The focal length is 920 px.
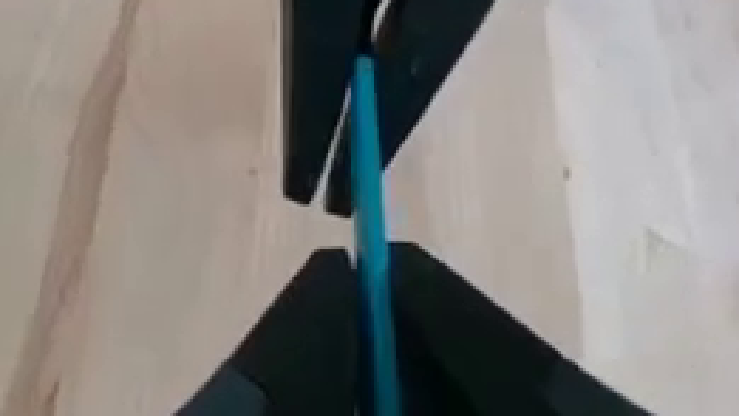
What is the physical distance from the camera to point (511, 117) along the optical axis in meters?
0.368

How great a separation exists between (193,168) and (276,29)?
69mm

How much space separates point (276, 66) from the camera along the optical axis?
293 mm

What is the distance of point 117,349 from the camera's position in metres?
0.217

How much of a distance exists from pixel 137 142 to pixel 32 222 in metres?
0.041

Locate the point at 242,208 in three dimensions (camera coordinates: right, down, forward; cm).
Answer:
(-3.7, 0.0, 26.0)

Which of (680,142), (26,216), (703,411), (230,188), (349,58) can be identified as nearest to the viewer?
(349,58)

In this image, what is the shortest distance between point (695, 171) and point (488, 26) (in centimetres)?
13.3

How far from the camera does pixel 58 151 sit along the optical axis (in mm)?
228

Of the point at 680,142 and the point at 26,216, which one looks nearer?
the point at 26,216

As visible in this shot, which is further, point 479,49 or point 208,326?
point 479,49

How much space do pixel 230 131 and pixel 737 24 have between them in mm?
404

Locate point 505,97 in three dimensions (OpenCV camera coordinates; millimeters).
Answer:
(53, -45, 371)

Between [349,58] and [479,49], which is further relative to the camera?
[479,49]

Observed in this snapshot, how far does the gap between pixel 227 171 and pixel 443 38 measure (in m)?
0.142

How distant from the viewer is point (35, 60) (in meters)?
0.234

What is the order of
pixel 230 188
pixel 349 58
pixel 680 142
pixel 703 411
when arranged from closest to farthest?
pixel 349 58 < pixel 230 188 < pixel 703 411 < pixel 680 142

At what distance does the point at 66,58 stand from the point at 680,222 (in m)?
0.285

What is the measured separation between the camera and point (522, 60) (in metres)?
0.392

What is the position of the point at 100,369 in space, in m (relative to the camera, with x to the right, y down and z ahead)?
(-0.063, 0.038, 0.212)

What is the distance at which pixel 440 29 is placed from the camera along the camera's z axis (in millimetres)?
130

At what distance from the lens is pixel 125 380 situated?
0.215m

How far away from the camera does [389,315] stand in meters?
0.089
